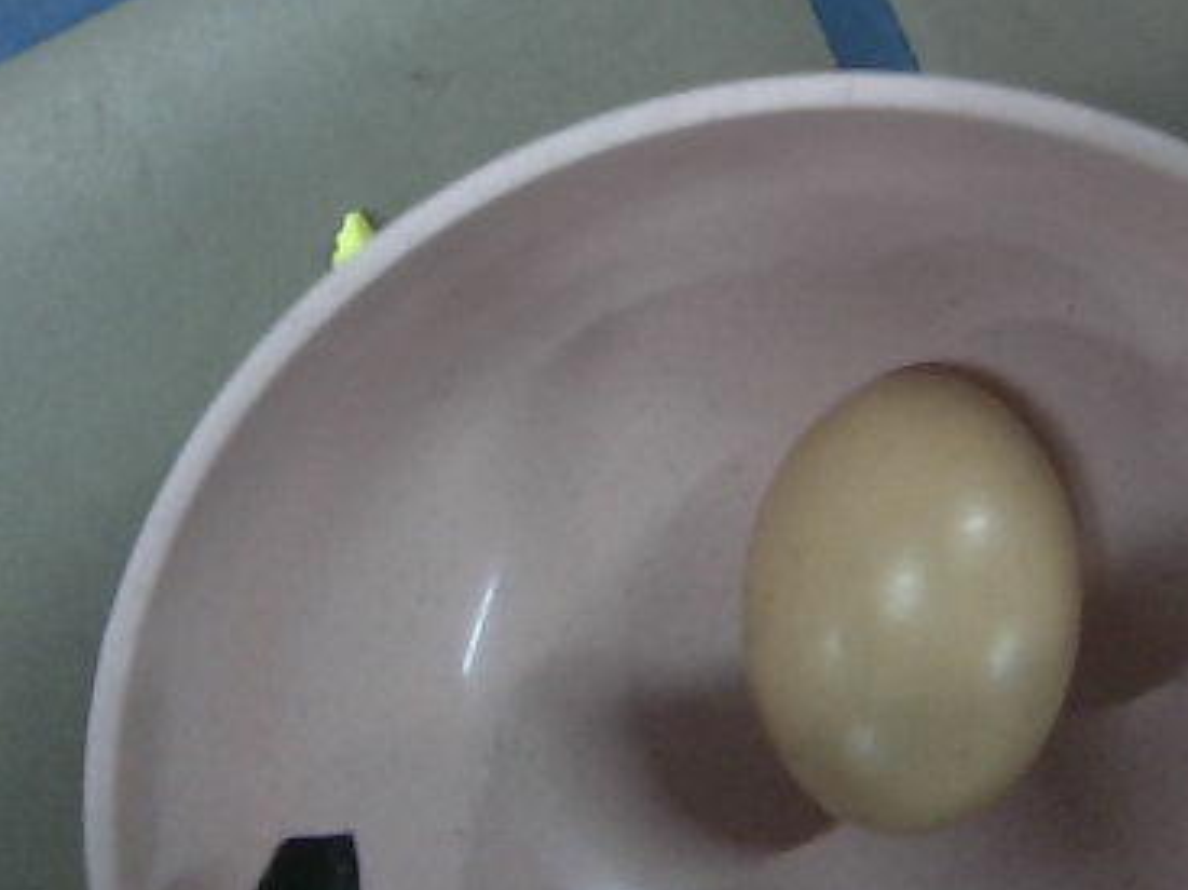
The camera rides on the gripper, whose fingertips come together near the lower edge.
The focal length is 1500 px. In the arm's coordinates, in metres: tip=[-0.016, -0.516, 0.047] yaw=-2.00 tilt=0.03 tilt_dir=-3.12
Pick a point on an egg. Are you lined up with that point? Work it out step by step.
Egg: at (914, 597)
Going straight down, the gripper lands at: (777, 779)
Gap right in the picture: about 0.015 m
Gap up in the picture: about 0.025 m
Picture right, in the arm's axes = (cos(yaw), sin(yaw)) = (cos(-2.00), sin(-2.00)) = (-0.416, -0.909)
Picture up, in the arm's axes = (-sin(yaw), cos(yaw)) = (0.909, -0.416)
Move = gap right * picture right + gap up * picture up = 0.015 * (-0.416, -0.909) + 0.025 * (0.909, -0.416) = (0.016, -0.024) m
Target = tip + move = (-0.016, -0.516) + (0.016, -0.024) = (0.000, -0.540) m
Length of the move = sqrt(0.016^2 + (-0.024)^2) = 0.029 m
Lined up (within 0.02 m)? 0.029 >= 0.02, so no
